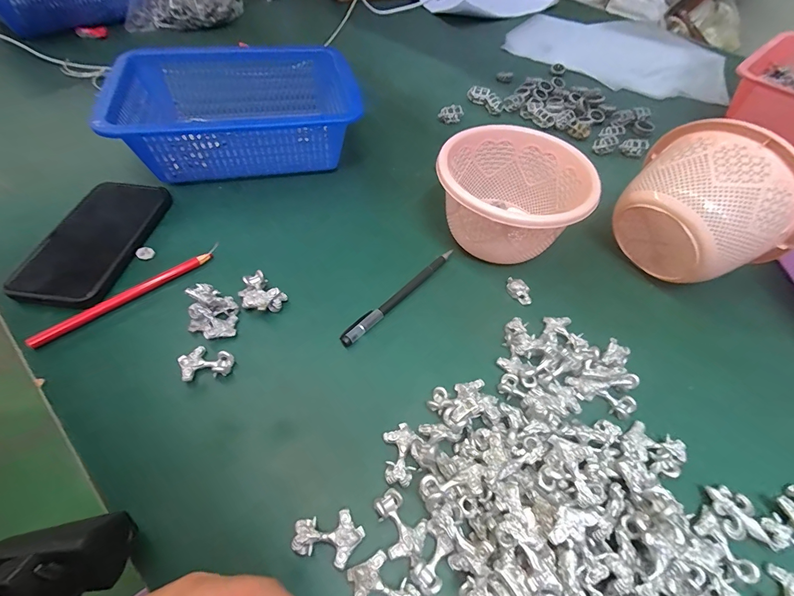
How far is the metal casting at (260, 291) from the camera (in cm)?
34.3
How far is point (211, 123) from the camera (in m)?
0.409
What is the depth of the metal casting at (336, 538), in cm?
24.0
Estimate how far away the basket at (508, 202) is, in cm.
39.2
